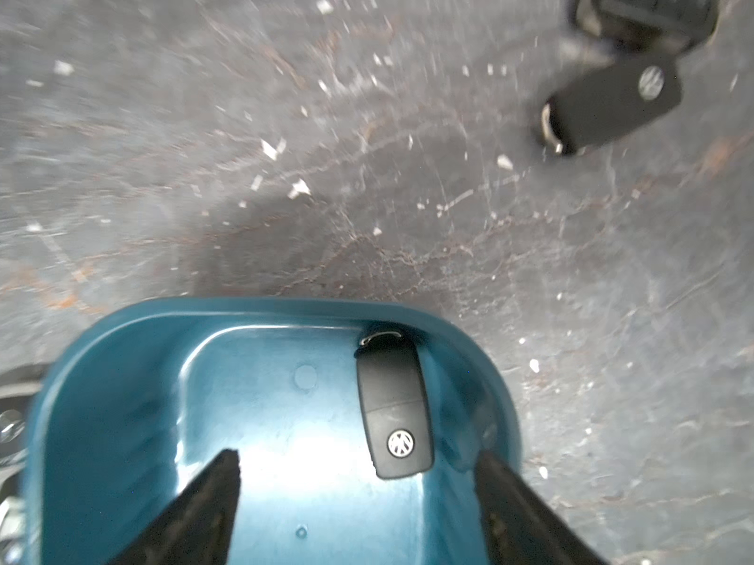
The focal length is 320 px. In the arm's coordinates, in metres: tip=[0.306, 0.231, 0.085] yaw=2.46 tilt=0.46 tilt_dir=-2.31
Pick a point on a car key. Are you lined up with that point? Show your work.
Car key: pixel (395, 411)
Spot straight below the gripper: (361, 396)
Error right in the picture ≈ 0.016 m
Error up in the picture ≈ -0.007 m
Picture right, in the arm's axes = (cos(yaw), sin(yaw)) = (cos(2.46), sin(2.46)) = (-0.777, 0.630)
Picture up, in the arm's axes = (-sin(yaw), cos(yaw)) = (-0.630, -0.777)
Move = error right × picture right + error up × picture up = 0.016 × (-0.777, 0.630) + (-0.007) × (-0.630, -0.777) = (-0.008, 0.016) m
New position = tip + move = (0.306, 0.231) + (-0.008, 0.016) = (0.298, 0.247) m
Length of the move = √((-0.008)² + 0.016²) = 0.018 m
Lined up (within 0.02 m)? 0.018 < 0.02, so yes
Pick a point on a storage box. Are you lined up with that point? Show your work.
Storage box: pixel (269, 391)
Spot straight below the gripper: (361, 396)
Error right in the picture ≈ -0.048 m
Error up in the picture ≈ -0.003 m
Picture right, in the arm's axes = (cos(yaw), sin(yaw)) = (cos(2.46), sin(2.46)) = (-0.777, 0.630)
Picture up, in the arm's axes = (-sin(yaw), cos(yaw)) = (-0.630, -0.777)
Move = error right × picture right + error up × picture up = -0.048 × (-0.777, 0.630) + (-0.003) × (-0.630, -0.777) = (0.039, -0.028) m
New position = tip + move = (0.306, 0.231) + (0.039, -0.028) = (0.345, 0.203) m
Length of the move = √(0.039² + (-0.028)²) = 0.048 m
Lined up (within 0.02 m)? 0.048 ≥ 0.02, so no
